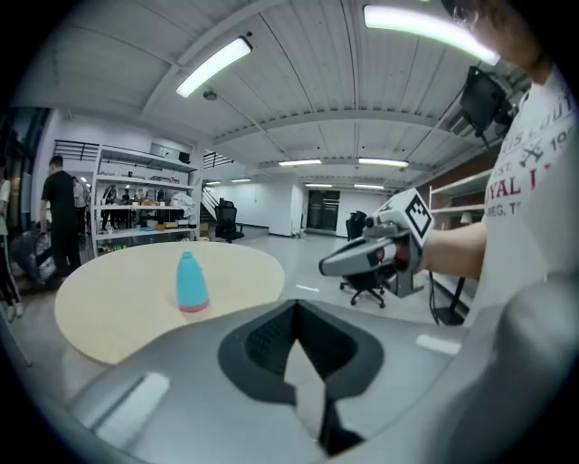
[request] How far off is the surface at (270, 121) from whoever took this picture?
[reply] approximately 229.6 centimetres
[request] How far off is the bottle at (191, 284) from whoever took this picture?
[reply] approximately 26.2 centimetres
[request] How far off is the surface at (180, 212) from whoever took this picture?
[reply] approximately 226.8 centimetres
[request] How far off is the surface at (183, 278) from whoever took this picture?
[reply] approximately 25.6 centimetres
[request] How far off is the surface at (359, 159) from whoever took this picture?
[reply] approximately 290.3 centimetres
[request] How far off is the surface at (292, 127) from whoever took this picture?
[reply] approximately 225.2 centimetres
